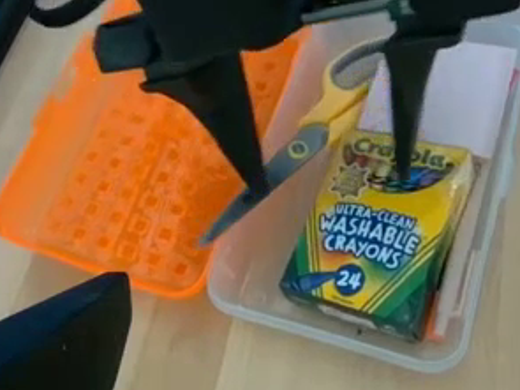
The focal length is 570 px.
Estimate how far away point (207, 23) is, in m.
0.191
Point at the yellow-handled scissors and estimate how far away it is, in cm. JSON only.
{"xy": [311, 122], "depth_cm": 33.2}
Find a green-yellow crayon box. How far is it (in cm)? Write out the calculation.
Pixel: (376, 235)
Opposite edges: (316, 201), (451, 249)
Apparent span = sqrt((451 - 316)^2 + (249 - 201)^2) = 143 px
True span: about 7.3 cm
Depth = focal length * true span / apparent span = 570 * 7.3 / 143 = 29.1 cm
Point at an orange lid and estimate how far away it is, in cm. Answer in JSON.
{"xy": [117, 175], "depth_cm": 36.8}
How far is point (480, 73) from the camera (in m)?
0.323
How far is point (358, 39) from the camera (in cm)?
37.8
